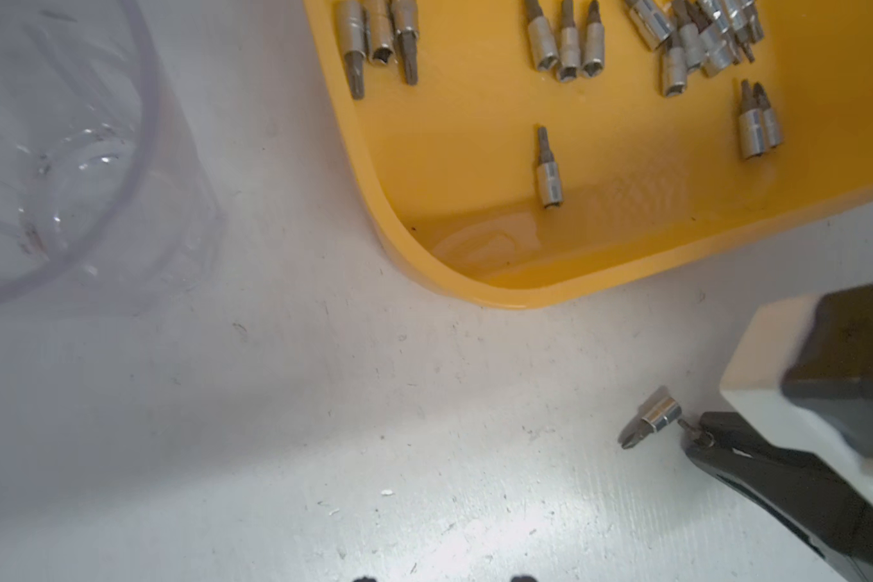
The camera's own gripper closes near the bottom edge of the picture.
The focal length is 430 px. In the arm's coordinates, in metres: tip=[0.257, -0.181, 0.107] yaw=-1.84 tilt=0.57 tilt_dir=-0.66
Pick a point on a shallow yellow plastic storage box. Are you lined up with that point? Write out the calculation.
Shallow yellow plastic storage box: at (666, 197)
Going straight down, the gripper lands at: (355, 468)
Gap right in the image: about 0.158 m
Gap up in the image: about 0.120 m
Image right, in the arm's axes = (cos(yaw), sin(yaw)) = (cos(-1.84), sin(-1.84)) = (-0.266, -0.964)
Image up, in the arm's axes = (-sin(yaw), cos(yaw)) = (0.964, -0.266)
Move = gap right * image right + gap up * image up = 0.158 * (-0.266, -0.964) + 0.120 * (0.964, -0.266) = (0.074, -0.184) m
Target = tip + move = (0.257, -0.181) + (0.074, -0.184) = (0.331, -0.365) m
Length of the move = sqrt(0.074^2 + (-0.184)^2) = 0.198 m
Lined up (within 0.02 m)? 0.198 >= 0.02, so no
